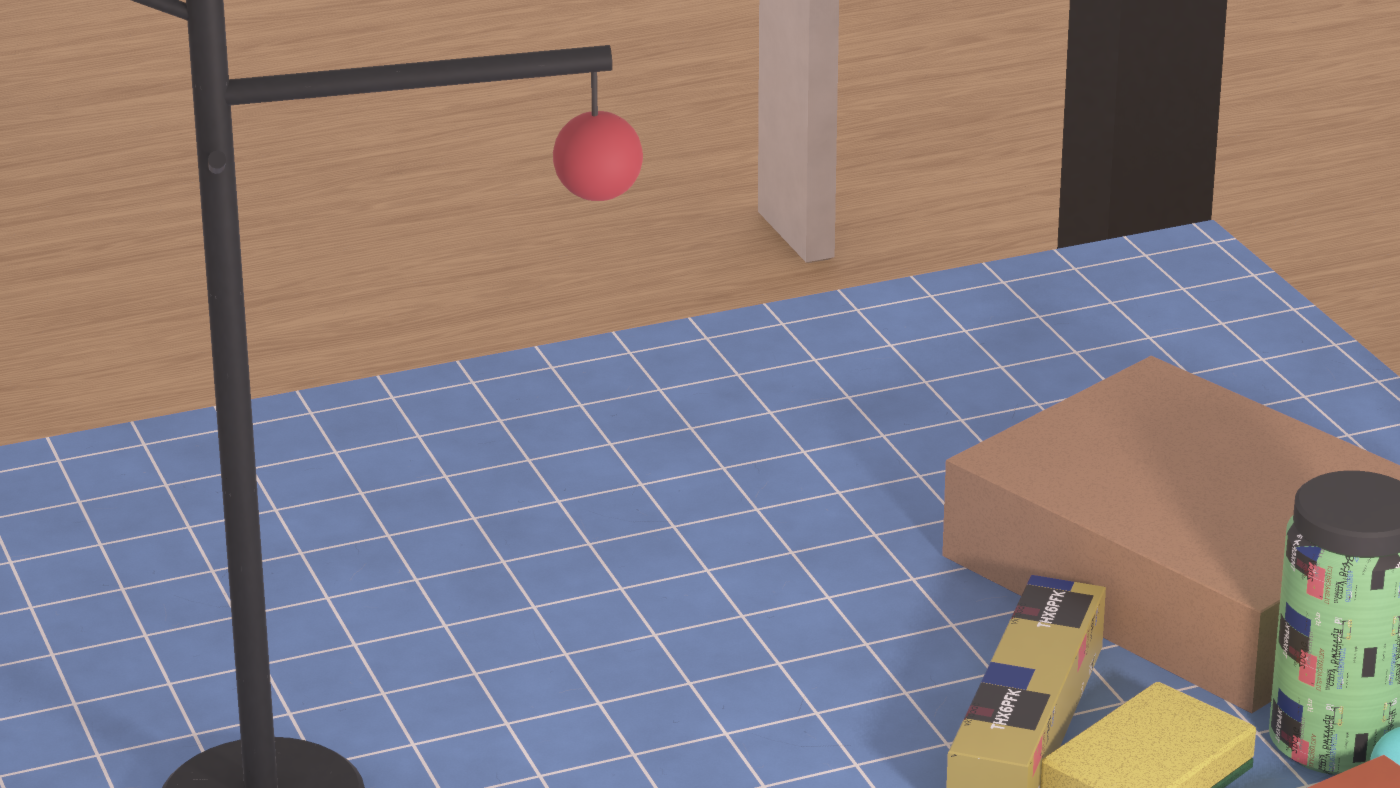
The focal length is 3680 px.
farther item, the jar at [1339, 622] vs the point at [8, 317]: the point at [8, 317]
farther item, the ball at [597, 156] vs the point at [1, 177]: the point at [1, 177]
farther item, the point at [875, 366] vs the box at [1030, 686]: the point at [875, 366]
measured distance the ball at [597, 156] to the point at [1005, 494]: 44 centimetres
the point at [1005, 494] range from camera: 206 centimetres
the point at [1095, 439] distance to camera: 211 centimetres
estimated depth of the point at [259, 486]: 219 centimetres
